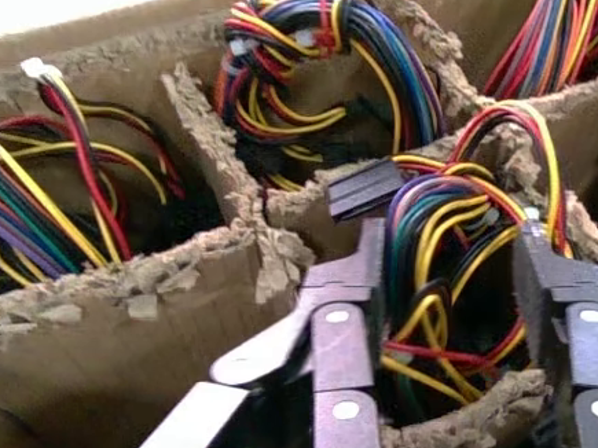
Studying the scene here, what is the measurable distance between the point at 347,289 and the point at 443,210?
0.047 meters

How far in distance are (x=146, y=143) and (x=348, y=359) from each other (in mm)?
170

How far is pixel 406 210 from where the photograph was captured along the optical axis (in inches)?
5.95

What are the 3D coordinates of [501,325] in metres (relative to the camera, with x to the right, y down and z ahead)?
(0.063, 0.032, 0.180)

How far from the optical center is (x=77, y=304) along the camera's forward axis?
0.584 feet

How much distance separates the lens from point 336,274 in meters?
0.123

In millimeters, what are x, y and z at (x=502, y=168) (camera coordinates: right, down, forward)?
(70, -19, 200)

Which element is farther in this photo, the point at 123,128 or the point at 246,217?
the point at 123,128

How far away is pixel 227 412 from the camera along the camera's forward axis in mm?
88

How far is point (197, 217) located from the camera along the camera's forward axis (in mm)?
256

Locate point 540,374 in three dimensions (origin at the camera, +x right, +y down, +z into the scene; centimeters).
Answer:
(6.5, 4.1, 15.4)

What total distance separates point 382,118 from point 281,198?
0.232 ft

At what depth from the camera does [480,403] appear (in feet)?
0.492

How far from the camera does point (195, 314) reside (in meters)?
0.194

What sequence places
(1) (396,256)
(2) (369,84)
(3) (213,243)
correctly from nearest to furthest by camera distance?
(1) (396,256), (3) (213,243), (2) (369,84)

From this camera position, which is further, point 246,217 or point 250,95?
point 250,95

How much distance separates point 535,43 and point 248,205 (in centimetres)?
13.0

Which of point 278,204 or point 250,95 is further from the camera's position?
point 250,95

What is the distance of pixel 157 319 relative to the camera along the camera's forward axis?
0.616ft

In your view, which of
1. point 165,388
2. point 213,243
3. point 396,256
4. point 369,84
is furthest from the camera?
point 369,84

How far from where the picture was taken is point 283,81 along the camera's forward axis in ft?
0.730

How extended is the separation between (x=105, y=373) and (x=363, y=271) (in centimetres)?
11.2

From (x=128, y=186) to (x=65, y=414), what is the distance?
0.086m
